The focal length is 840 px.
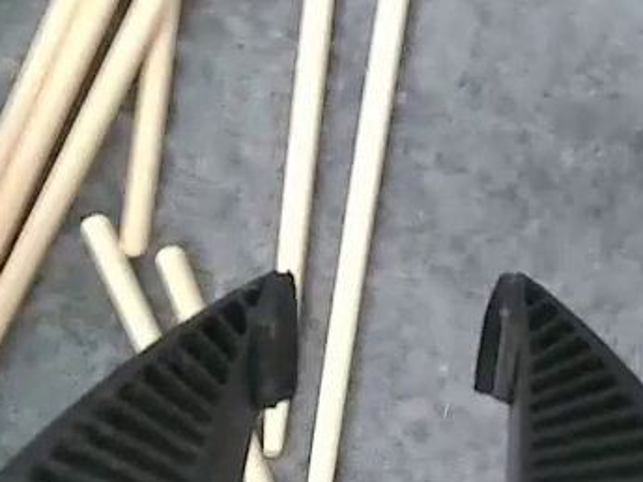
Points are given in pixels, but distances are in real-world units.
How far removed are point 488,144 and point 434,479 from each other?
0.262 ft

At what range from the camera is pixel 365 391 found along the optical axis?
0.644 ft

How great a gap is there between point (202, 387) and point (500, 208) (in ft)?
0.309

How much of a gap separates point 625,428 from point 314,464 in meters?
0.108

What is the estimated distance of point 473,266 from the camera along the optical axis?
0.187 metres

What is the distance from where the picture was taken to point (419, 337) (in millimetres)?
192

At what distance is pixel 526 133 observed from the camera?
0.583 feet

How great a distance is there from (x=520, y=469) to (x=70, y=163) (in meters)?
0.120

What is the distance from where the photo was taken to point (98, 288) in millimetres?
193

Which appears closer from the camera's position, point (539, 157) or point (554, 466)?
point (554, 466)

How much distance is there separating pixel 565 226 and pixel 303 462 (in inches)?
3.20

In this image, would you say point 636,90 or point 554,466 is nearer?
point 554,466

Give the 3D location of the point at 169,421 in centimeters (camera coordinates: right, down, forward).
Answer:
(-1.8, 2.1, 10.2)

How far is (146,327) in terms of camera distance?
0.627 feet

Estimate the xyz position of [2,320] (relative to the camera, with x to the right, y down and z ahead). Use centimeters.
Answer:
(-7.0, 1.7, 19.2)

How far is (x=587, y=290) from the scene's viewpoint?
18.7 cm

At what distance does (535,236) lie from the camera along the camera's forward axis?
184 mm

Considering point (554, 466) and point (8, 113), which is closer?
point (554, 466)

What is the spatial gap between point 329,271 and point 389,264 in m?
0.013

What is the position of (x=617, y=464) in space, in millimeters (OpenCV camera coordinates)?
(32, 24, 92)

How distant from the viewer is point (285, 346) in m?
0.124
